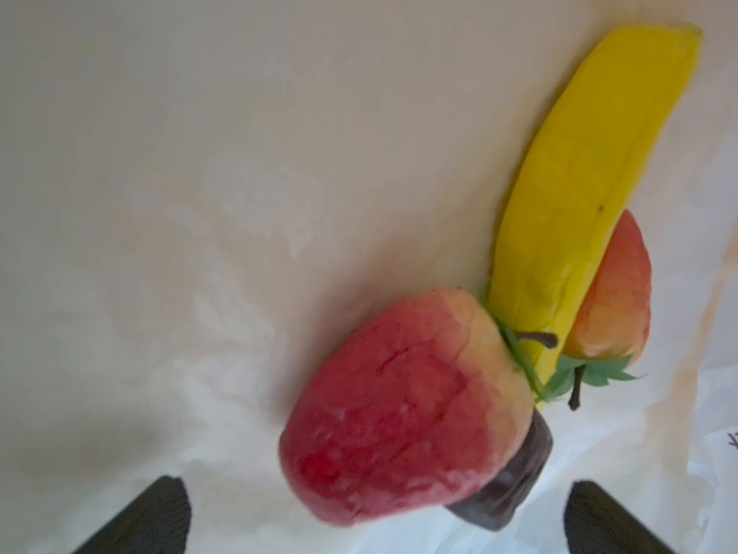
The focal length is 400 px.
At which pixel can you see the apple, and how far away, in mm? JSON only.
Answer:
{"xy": [403, 410], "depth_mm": 95}

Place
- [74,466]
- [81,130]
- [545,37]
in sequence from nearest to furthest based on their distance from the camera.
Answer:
[81,130]
[74,466]
[545,37]

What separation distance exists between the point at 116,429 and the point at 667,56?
166 millimetres

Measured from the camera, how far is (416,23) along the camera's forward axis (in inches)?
3.38

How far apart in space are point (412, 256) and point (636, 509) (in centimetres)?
29.7

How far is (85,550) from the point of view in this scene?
0.07 meters

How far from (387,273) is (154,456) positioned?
7.6 cm

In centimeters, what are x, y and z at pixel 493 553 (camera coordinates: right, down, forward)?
(7.1, 14.6, 22.1)

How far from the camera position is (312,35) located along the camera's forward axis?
0.246ft

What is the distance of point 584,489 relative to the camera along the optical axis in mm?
88

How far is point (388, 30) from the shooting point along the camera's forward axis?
8.3 cm

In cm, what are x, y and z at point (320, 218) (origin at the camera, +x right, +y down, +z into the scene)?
(-1.1, -1.3, 9.5)

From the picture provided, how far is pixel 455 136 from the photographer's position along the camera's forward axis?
4.25 inches

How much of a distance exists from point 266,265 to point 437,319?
0.04 meters

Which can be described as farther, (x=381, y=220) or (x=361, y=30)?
(x=381, y=220)

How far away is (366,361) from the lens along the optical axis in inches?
3.94

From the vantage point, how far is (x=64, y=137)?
61 millimetres

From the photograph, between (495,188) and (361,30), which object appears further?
(495,188)
